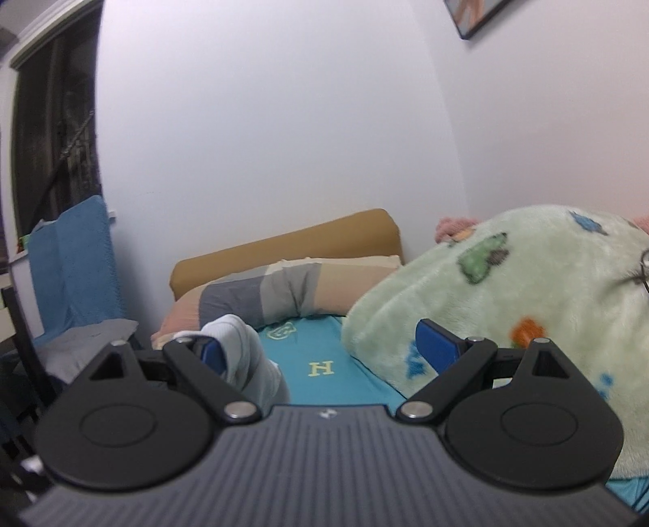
Between the surface at (177, 473) and the surface at (586, 299), the more distant from the lens is the surface at (586, 299).
From where the picture was taken, the surface at (230, 50) is about 39.9 inches away.
From the lens, the surface at (339, 35) is about 41.1 inches away.
Relative to the camera, the surface at (479, 217) sits at a depth of 43.7 inches.
In camera coordinates, the surface at (316, 245) has a depth of 40.5 inches.
